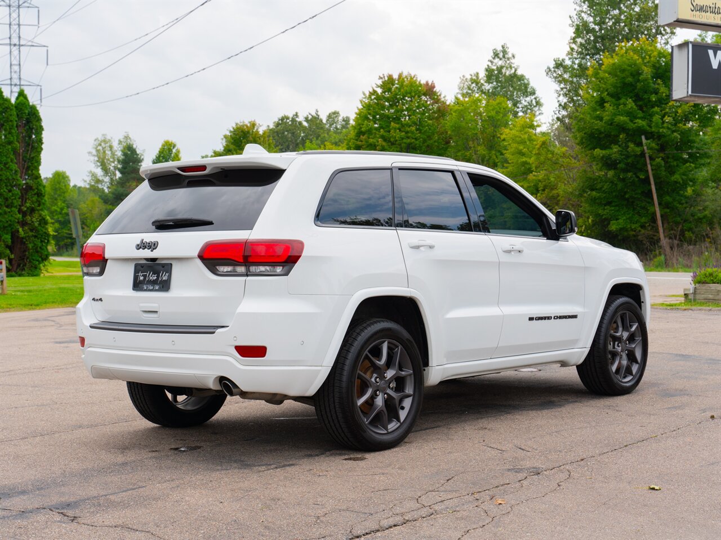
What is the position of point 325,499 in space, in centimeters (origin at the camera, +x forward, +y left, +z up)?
(438, 18, -119)

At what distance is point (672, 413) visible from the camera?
22.0 feet

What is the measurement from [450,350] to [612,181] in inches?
1739

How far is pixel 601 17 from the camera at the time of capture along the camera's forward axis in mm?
66688

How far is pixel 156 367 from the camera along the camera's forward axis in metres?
5.17

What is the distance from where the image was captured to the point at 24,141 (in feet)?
129

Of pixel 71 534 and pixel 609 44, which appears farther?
pixel 609 44

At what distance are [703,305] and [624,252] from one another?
1191 cm

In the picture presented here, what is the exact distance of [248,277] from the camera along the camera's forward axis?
4.96 m

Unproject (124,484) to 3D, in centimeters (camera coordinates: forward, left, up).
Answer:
(475, 132, -120)

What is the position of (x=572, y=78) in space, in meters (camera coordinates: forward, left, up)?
(68.62, -17.06, 15.47)

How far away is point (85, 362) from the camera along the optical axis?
5652 millimetres

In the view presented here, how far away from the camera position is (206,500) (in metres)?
4.38

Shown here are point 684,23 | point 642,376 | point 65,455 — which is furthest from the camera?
point 684,23

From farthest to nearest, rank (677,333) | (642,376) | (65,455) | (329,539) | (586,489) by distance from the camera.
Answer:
(677,333), (642,376), (65,455), (586,489), (329,539)

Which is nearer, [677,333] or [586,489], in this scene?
[586,489]

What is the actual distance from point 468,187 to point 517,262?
70cm

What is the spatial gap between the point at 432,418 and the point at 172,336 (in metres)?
2.41

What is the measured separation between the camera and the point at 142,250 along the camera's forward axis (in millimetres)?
5375

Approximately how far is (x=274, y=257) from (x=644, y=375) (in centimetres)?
529

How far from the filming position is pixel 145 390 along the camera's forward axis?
621 centimetres

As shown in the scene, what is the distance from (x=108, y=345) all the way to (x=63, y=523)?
5.23ft

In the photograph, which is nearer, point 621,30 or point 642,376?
point 642,376
